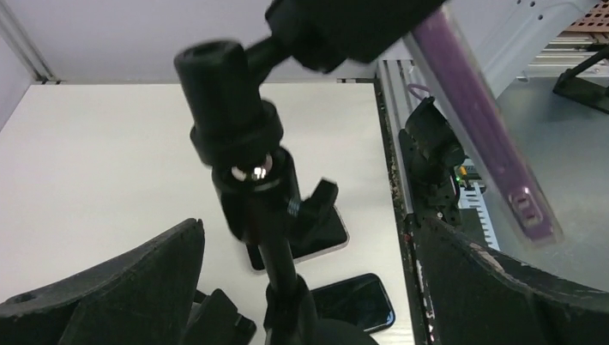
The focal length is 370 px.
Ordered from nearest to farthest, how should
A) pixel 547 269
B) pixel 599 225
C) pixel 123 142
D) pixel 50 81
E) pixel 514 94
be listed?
pixel 547 269 → pixel 599 225 → pixel 123 142 → pixel 514 94 → pixel 50 81

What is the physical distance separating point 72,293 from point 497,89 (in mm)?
499

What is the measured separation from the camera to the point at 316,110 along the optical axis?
2.344ft

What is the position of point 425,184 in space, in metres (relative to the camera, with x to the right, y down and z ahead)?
(0.197, 0.019, 0.594)

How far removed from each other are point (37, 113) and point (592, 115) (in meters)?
1.069

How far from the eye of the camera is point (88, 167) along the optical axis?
63.8 cm

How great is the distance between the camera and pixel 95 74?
819mm

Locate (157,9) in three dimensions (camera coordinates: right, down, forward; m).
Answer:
(-0.275, -0.306, 0.703)

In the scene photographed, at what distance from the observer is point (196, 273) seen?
0.454 ft

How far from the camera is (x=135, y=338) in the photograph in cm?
9.1

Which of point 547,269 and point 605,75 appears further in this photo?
point 605,75

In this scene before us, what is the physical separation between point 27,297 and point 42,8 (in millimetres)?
823

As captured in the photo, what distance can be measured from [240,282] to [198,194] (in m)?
0.168

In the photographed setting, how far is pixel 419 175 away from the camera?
59.2cm

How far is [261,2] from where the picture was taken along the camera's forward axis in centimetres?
69.3

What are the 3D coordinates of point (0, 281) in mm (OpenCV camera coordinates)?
(-423, 151, 522)

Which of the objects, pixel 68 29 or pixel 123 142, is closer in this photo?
pixel 123 142

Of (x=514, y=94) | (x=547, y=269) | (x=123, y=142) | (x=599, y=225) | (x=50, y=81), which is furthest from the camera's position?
(x=50, y=81)

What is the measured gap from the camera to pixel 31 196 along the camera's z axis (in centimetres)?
60.4

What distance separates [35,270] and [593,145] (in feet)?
3.065

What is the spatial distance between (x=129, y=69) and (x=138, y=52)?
0.051 metres

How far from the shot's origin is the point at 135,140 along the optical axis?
67.5 cm

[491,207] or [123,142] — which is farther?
[123,142]
